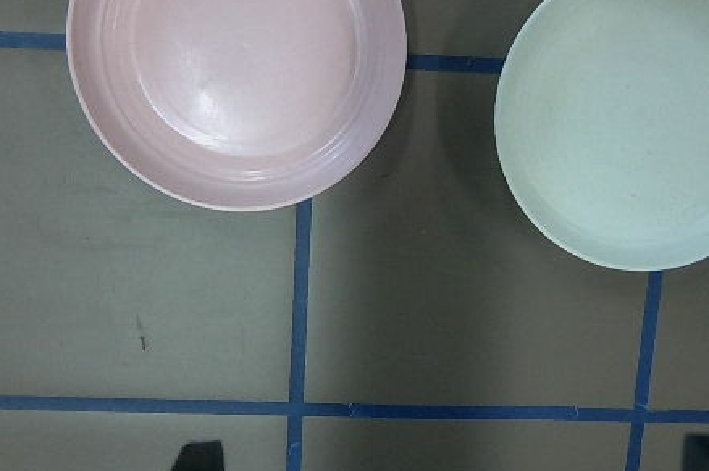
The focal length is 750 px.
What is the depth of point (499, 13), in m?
0.480
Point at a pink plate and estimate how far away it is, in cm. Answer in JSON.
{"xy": [236, 45], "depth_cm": 47.2}
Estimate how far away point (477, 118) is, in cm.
49.1
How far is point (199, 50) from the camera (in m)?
0.471
